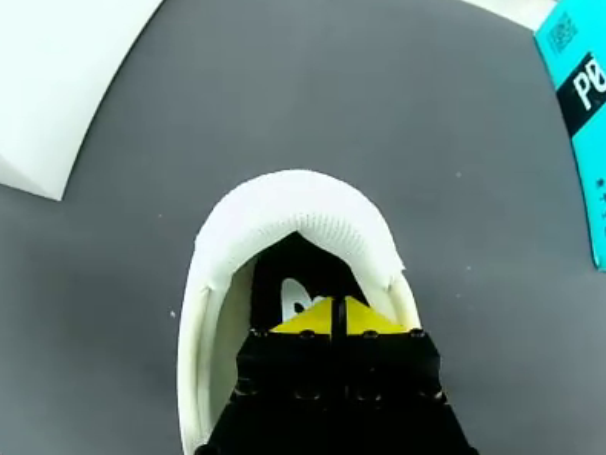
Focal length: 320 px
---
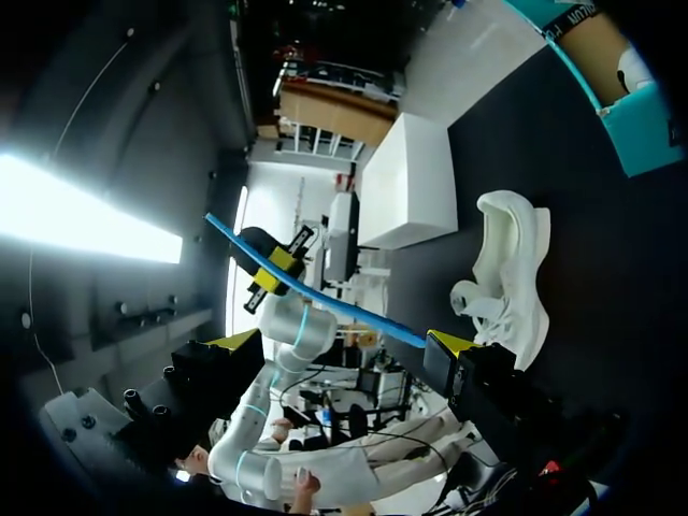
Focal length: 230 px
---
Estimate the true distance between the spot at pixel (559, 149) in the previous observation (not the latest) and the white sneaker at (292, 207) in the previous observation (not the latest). Approx. 267 millimeters
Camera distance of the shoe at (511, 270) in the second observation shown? Approx. 228 millimeters
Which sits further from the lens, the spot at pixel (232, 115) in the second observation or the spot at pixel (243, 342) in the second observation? The spot at pixel (232, 115) in the second observation
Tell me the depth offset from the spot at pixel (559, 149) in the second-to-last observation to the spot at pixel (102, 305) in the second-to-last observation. Approx. -51 millimeters
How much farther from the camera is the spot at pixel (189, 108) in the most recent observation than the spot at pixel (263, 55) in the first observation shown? 2264 millimeters
